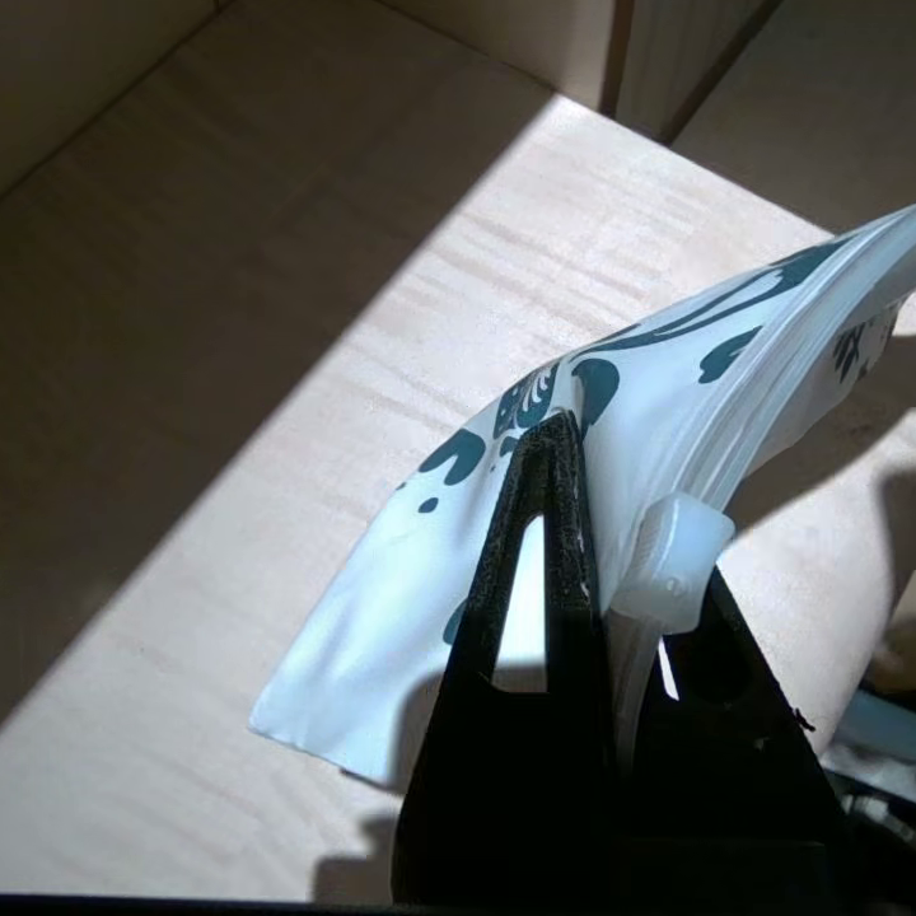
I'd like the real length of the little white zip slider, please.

about 1.4 cm

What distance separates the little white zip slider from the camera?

about 8.4 cm

